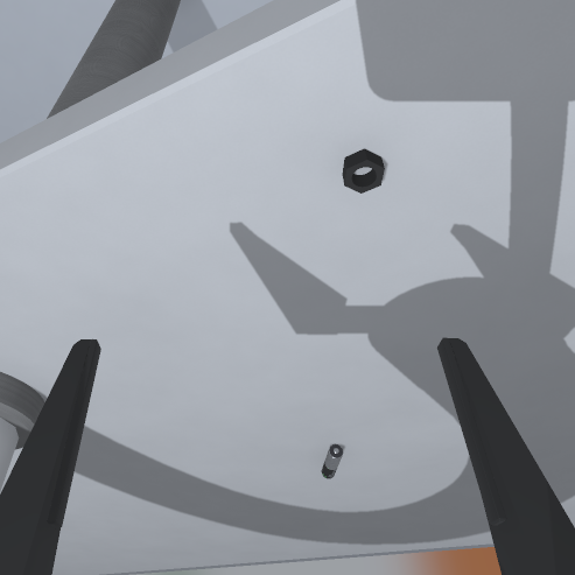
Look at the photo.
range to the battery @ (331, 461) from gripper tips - 278 millimeters
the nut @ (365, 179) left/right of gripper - Right
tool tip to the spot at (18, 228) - 134 millimeters
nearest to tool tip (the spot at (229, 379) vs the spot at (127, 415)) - The spot at (229, 379)
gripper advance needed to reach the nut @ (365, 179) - 73 millimeters
